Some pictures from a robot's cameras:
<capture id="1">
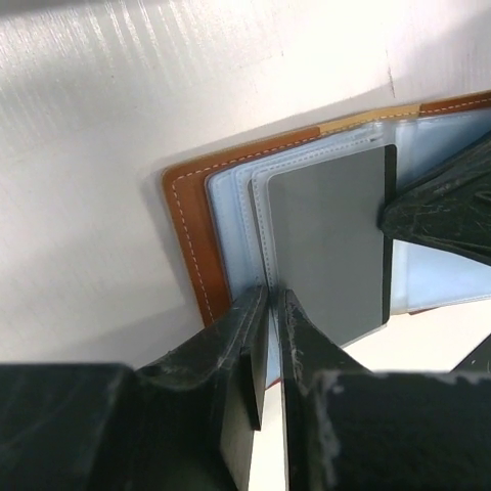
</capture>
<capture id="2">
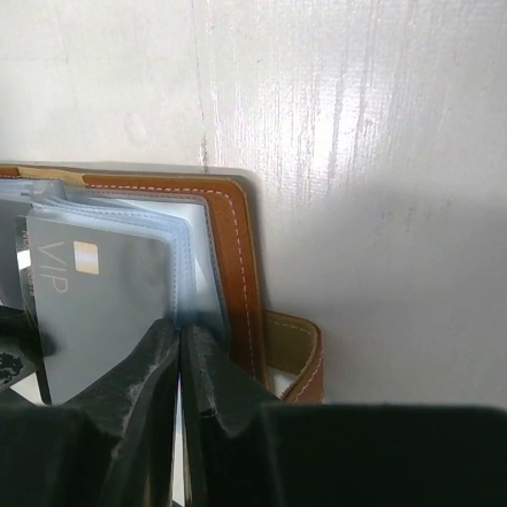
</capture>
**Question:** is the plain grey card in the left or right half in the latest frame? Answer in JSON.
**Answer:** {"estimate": "left"}

